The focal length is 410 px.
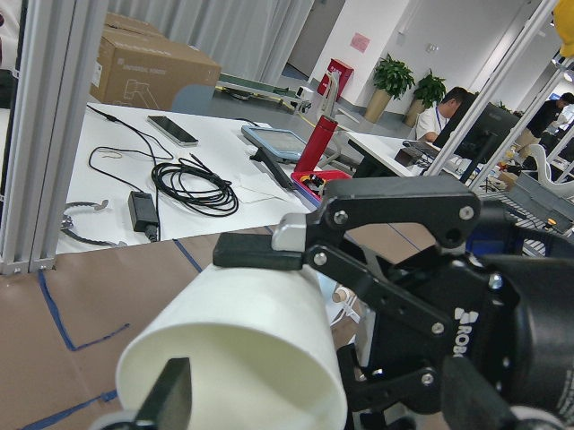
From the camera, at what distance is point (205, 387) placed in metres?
0.190

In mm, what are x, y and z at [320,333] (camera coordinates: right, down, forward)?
(11, 46, 159)

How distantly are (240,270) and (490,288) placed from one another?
116 millimetres

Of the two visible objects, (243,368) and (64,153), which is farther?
(64,153)

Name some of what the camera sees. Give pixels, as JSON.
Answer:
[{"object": "cup", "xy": [241, 331]}]

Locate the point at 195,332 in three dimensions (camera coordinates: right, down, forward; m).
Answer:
(-0.043, 0.053, 0.187)

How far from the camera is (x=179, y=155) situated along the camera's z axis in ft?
3.929

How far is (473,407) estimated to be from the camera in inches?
4.82

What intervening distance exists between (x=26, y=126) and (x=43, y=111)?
2.4 centimetres

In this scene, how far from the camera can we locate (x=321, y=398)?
18.0 centimetres

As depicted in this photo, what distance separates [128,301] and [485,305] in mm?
532

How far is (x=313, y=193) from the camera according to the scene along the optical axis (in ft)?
4.327

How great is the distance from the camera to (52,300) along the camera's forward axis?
54.8 centimetres

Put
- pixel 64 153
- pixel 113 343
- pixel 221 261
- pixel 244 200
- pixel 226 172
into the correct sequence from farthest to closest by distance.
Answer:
pixel 226 172
pixel 244 200
pixel 113 343
pixel 64 153
pixel 221 261

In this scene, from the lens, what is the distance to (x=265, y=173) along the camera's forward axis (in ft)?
4.463

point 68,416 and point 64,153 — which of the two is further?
point 64,153

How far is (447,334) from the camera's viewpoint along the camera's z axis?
7.63 inches

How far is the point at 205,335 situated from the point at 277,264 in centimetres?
4.6
